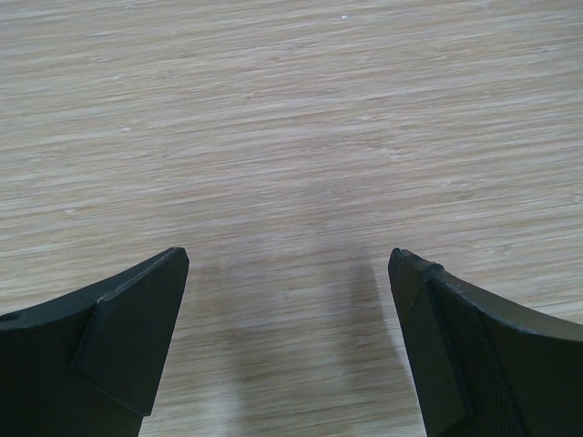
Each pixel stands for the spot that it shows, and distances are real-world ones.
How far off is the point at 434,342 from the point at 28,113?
10.20 inches

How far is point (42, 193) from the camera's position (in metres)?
0.200

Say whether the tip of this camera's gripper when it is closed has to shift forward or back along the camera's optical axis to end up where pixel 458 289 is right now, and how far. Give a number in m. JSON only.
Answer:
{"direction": "back", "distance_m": 0.047}

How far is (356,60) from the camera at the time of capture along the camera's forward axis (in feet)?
0.751

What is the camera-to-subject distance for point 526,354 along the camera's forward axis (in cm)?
6.5

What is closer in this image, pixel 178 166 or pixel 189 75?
pixel 178 166

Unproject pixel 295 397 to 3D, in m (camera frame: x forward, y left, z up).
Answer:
(0.158, -0.001, -0.080)

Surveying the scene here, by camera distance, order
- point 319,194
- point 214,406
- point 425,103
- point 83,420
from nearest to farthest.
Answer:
point 83,420 → point 214,406 → point 319,194 → point 425,103

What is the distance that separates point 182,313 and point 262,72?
154 millimetres

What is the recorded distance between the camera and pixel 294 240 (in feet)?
0.606

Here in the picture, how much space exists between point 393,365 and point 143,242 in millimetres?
138

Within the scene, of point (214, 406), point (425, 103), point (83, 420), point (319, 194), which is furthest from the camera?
point (425, 103)

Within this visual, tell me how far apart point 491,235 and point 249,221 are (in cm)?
12.6

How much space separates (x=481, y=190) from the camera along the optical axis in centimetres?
19.2

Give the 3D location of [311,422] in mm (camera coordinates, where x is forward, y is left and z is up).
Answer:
(154, -8, -89)

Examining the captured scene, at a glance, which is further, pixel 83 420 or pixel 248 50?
pixel 248 50

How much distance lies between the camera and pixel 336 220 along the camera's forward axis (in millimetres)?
188

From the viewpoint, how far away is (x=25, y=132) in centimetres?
21.6

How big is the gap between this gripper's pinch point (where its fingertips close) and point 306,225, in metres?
0.042

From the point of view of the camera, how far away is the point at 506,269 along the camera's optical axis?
17.6 cm

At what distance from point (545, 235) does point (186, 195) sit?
191 mm

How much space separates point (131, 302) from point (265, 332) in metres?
0.080

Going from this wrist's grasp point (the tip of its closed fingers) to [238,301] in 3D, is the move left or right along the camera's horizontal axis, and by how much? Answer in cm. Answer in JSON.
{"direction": "left", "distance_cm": 2.4}

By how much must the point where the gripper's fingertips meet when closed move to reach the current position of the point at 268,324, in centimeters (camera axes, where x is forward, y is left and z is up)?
(2.1, 0.9, -3.3)

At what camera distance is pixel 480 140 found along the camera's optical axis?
0.670 ft

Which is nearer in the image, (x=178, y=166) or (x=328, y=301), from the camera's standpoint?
(x=328, y=301)

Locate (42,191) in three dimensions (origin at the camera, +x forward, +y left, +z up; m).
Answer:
(0.200, 0.142, 0.015)
